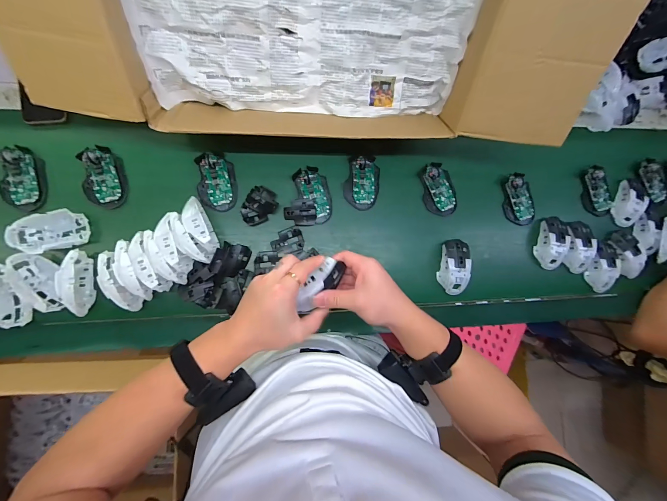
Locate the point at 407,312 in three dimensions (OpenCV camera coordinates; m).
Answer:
(0.095, 0.079, 0.374)

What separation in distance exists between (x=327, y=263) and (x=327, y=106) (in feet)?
1.00

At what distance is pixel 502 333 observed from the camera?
93.9 cm

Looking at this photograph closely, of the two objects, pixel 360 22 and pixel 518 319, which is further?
pixel 518 319

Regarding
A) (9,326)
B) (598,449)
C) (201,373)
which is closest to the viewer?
(201,373)

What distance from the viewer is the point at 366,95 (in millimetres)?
519

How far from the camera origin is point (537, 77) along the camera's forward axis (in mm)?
442

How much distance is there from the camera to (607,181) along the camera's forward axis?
27.12 inches

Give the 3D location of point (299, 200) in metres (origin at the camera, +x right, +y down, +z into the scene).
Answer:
(-0.069, -0.102, 0.592)

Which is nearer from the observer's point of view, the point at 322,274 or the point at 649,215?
the point at 322,274

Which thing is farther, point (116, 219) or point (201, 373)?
point (116, 219)

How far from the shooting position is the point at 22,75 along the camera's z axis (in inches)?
16.38

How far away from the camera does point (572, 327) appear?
101.1cm

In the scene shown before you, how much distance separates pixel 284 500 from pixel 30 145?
71.6 centimetres

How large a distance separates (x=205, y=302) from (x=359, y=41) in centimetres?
52.8

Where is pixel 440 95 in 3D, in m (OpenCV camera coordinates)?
(0.194, -0.281, 0.530)

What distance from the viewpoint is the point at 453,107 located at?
1.638 ft

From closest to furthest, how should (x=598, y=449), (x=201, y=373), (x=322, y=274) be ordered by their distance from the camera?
1. (x=201, y=373)
2. (x=322, y=274)
3. (x=598, y=449)

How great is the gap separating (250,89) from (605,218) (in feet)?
2.75

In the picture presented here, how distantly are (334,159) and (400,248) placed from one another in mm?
235

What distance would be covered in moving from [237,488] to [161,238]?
42.1 cm

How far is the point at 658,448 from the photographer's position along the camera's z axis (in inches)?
43.62

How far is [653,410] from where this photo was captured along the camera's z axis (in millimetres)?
1095
